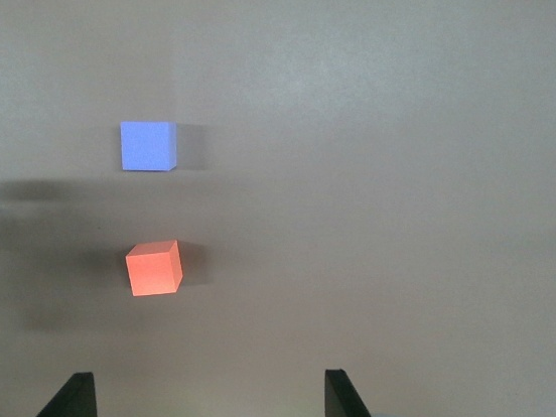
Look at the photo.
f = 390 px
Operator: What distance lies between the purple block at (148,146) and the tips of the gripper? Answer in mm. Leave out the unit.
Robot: 396
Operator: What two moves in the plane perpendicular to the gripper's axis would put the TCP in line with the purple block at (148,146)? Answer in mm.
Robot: left 99 and up 134
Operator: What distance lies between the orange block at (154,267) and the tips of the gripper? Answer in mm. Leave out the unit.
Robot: 402
